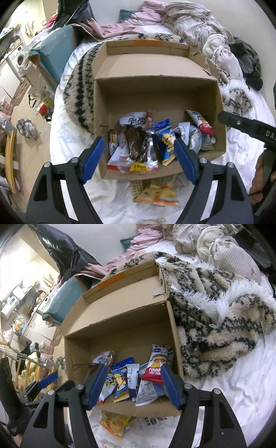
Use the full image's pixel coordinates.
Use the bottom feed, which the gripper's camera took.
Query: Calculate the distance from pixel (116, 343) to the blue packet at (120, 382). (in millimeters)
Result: 117 mm
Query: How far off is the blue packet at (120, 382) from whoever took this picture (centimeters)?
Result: 21.8 cm
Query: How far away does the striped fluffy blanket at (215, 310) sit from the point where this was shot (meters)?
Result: 0.165 m
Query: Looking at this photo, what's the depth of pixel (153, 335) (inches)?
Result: 10.1 in
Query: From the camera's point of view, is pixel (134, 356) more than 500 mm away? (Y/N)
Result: N
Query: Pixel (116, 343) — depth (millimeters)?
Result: 300 mm
